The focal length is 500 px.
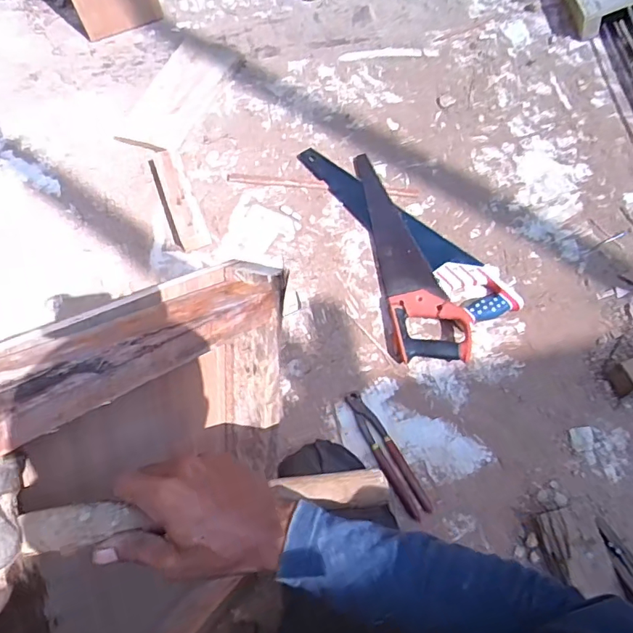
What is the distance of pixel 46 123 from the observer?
3.864ft

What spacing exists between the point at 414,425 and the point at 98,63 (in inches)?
46.21

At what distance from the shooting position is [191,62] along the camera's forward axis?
1212mm

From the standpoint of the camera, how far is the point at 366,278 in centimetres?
96.1

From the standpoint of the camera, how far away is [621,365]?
0.821 m

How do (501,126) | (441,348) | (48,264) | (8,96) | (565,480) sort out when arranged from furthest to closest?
(8,96) → (501,126) → (48,264) → (441,348) → (565,480)

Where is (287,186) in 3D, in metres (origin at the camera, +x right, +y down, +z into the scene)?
(-0.063, -0.279, 1.063)

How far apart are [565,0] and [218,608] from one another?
148.0 centimetres

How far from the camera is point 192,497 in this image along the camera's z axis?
0.339m

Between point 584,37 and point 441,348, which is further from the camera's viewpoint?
point 584,37

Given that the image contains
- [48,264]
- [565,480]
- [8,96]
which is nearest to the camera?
[565,480]

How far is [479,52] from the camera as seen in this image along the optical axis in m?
1.215

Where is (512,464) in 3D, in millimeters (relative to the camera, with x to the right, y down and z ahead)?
(315, 238, 794)

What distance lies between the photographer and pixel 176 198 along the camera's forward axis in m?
1.004

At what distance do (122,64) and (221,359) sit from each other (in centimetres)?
101.5

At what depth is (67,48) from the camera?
50.69 inches

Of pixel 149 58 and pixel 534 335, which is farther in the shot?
pixel 149 58

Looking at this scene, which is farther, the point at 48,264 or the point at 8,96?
the point at 8,96

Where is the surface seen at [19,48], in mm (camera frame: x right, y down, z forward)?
(-776, -700, 1294)

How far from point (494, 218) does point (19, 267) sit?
0.972 m

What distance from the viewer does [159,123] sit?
3.747 ft

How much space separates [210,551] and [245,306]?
0.237 meters

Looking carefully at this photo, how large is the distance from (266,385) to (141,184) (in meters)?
0.692
